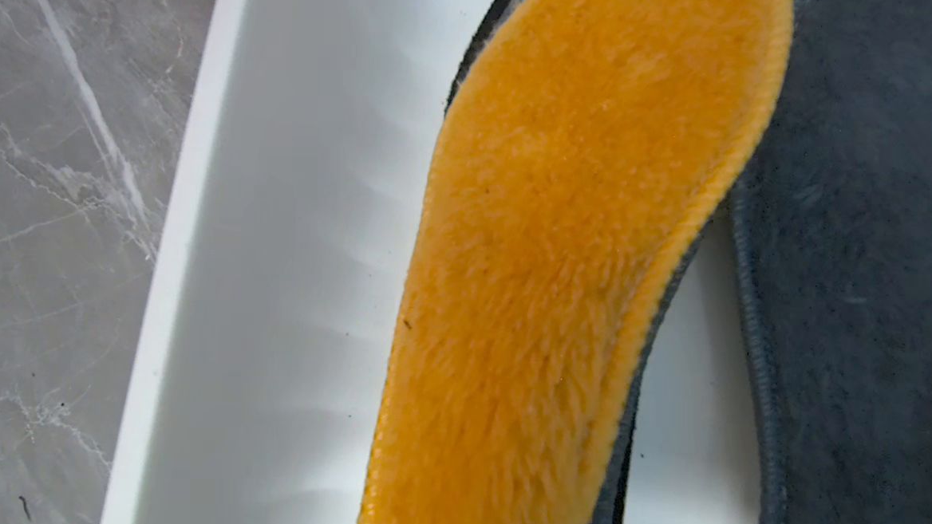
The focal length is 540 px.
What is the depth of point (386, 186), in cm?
17.1
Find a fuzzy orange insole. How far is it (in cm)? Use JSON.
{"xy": [610, 113], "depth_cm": 11.6}
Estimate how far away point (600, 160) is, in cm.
11.2
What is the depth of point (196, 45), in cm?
20.6
